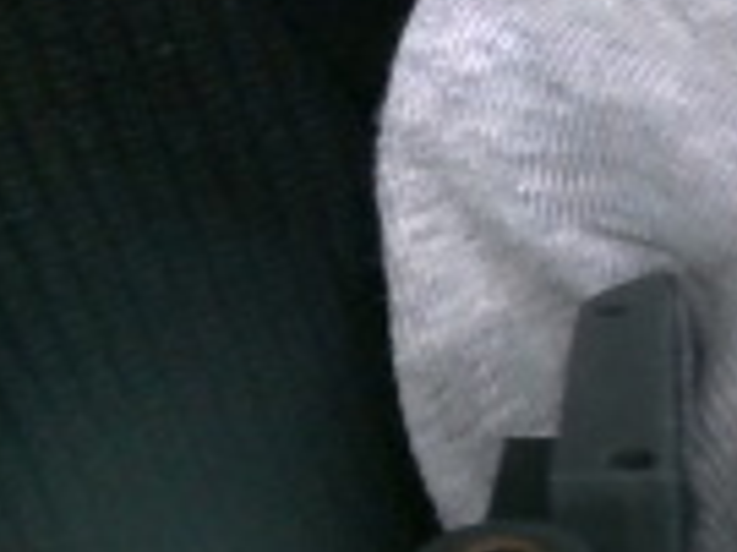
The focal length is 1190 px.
What is the depth value of the spot at pixel 106,478?
=> It's roughly 10.3cm from the lens.
What is the depth value of the spot at pixel 581,79?
=> It's roughly 8.9cm from the lens.
What is the depth value of the spot at pixel 652,30?
=> It's roughly 8.7cm from the lens.
What is the depth value of the spot at pixel 166,204?
=> It's roughly 10.7cm from the lens.
What is the depth value of the spot at pixel 210,276?
=> It's roughly 10.7cm from the lens.
What is the depth value of the spot at pixel 19,270?
=> It's roughly 10.1cm from the lens.
please estimate depth for the spot at pixel 428,232
=> 9.4cm or so.
